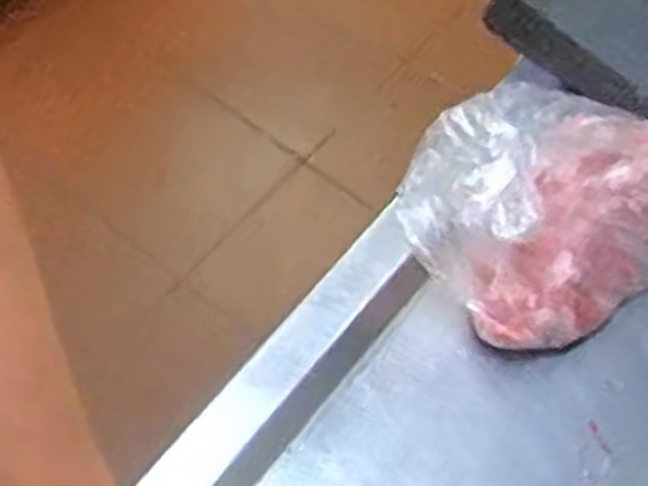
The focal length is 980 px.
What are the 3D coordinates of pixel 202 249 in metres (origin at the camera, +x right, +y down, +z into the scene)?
(-0.186, 0.009, 1.483)

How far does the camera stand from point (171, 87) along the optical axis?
155.2 centimetres

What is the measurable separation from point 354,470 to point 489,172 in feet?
0.568

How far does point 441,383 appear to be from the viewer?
55.3 centimetres

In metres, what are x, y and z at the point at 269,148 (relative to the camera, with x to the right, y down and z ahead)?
(-0.087, -0.150, 1.549)

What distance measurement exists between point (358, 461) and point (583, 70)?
0.295m

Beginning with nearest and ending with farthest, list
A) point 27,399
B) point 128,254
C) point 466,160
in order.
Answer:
point 27,399 → point 466,160 → point 128,254

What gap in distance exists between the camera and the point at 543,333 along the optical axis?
0.537 meters

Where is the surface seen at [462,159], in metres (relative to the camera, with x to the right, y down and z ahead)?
(0.074, -0.044, 0.526)

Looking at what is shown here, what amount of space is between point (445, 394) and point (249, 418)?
0.111 metres

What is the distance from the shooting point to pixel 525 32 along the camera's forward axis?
646mm

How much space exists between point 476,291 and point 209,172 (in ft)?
3.389

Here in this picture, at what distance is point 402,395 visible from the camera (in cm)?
54.8

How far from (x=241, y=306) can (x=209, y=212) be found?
0.168m

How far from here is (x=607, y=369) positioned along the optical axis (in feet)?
1.849

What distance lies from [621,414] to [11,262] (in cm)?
35.1

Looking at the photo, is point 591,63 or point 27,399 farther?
point 591,63

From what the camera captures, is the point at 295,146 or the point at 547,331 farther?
the point at 295,146

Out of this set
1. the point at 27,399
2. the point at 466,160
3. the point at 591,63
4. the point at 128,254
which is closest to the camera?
the point at 27,399

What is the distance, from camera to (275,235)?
1.486 meters

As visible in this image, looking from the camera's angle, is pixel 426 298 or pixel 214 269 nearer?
pixel 426 298

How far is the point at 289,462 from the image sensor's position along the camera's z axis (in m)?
0.520

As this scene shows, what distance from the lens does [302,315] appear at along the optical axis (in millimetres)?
549
